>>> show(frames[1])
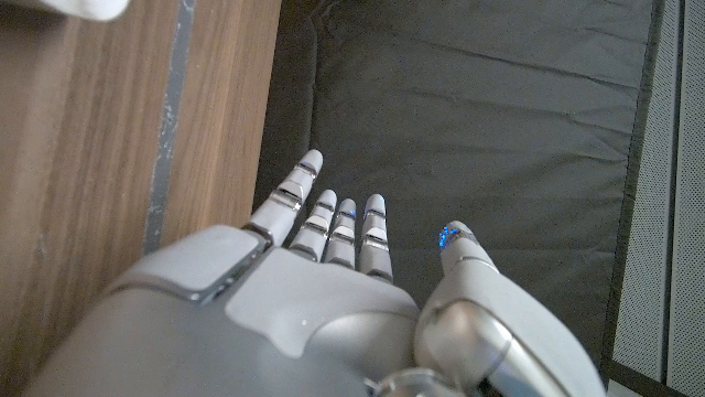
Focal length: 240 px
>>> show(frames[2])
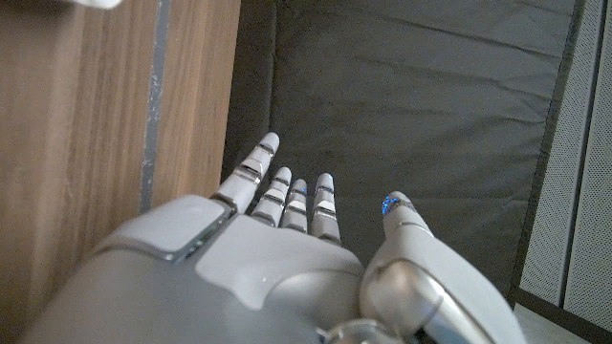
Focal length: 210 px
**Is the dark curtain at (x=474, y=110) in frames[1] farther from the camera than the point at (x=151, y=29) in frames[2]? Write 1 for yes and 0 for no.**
1

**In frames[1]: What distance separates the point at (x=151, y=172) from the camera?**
17.0 centimetres

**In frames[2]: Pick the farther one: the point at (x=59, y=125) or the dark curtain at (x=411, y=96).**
the dark curtain at (x=411, y=96)

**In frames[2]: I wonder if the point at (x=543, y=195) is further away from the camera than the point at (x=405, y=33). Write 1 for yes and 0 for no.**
1

